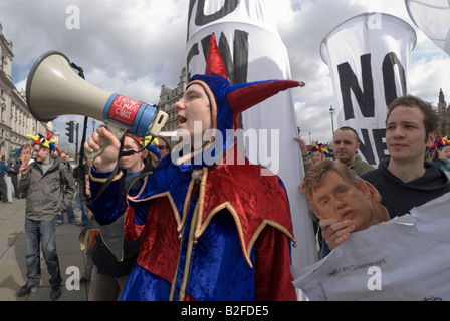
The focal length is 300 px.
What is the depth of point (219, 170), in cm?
107.9
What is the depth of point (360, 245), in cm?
85.8
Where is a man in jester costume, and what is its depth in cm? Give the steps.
Position in the image: (204, 205)
Edge pixels: (206, 299), (212, 36)
Span in pixels = √((212 − 206)² + (299 − 36)²) = 263 px
Physical span ≈ 90.9 cm
Depth = focal length × physical span / span in pixels = 300 × 90.9 / 263 = 103.7 cm
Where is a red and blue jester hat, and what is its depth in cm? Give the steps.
Position in the image: (229, 100)
Edge pixels: (197, 163), (237, 84)
Span in pixels = √((237 − 197)² + (163 − 84)²) = 89 px
Physical span ≈ 32.0 cm
Depth = focal length × physical span / span in pixels = 300 × 32.0 / 89 = 107.9 cm
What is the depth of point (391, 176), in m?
1.105
